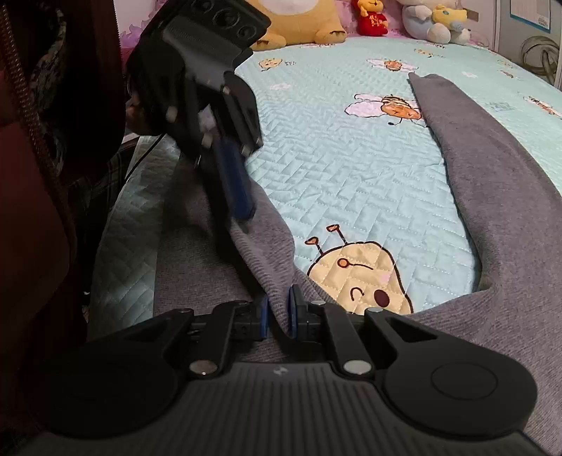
Please report the distance between the lens and the grey garment located at [492, 196]. Answer in cm. Number only.
Answer: 20.5
Please report the distance between the lens and the spot at [237, 207]. Answer in cm. Number only.
Answer: 16.1
Please report the distance between the lens and the spot at [374, 195]. Answer in cm. Number only.
Answer: 24.2
Please report the distance between the lens and the mint quilted bedspread located at [344, 168]. Answer in cm. Number only.
Answer: 27.8
Please report the distance between the lens and the spot at [396, 173]. Answer in cm. Number only.
Answer: 26.0
Please report the distance between the lens and the spot at [207, 254]. Answer in cm. Number only.
Answer: 21.3
What's the 3D distance the spot at [237, 207] to the grey garment located at [492, 196], in cm? Number only.
Answer: 25.0
